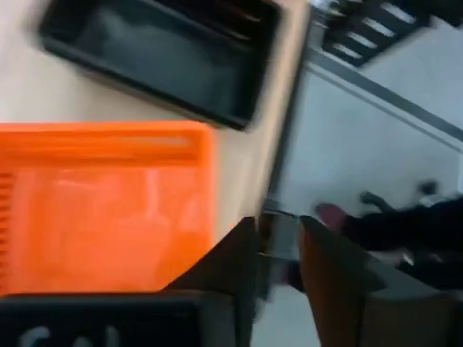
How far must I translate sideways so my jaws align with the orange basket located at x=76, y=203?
left: 147 millimeters
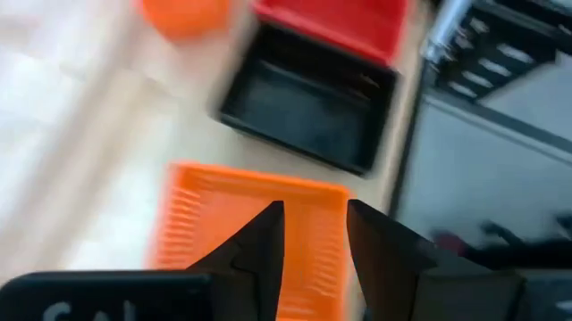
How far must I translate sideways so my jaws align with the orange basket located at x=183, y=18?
left: 137 millimeters
